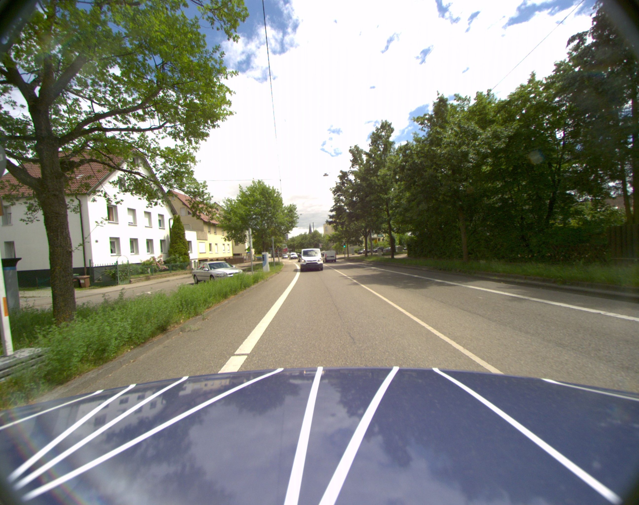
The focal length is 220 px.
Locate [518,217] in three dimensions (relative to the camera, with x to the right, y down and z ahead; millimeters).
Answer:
(10622, -2013, 12028)

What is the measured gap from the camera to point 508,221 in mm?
12888

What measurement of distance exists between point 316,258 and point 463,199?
11216mm

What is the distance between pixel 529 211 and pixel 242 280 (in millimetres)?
15043

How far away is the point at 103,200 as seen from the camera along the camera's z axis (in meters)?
7.38

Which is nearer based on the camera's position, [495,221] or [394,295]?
[394,295]

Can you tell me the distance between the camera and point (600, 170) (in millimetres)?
7993

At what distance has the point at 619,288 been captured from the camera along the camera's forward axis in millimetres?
6064

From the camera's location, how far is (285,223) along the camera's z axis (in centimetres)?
2591

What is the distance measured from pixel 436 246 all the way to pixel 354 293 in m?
16.9

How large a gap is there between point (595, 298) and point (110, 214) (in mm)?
30527

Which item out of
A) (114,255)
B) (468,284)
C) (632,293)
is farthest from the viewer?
(114,255)

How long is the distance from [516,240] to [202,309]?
643 inches

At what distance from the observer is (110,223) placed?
19.6 meters

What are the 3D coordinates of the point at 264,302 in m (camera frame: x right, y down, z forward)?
(-1.99, 1.67, 7.89)

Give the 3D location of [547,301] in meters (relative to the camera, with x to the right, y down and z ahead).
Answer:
(6.62, 1.37, 6.54)

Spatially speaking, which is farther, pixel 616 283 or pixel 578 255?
pixel 578 255

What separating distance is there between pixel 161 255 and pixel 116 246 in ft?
12.3

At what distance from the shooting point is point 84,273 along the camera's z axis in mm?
18241

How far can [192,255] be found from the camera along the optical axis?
99.8 ft

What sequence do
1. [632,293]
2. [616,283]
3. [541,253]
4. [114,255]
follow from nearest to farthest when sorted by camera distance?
[632,293], [616,283], [541,253], [114,255]

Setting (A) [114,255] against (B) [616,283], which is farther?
(A) [114,255]

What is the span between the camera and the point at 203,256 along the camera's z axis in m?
33.4
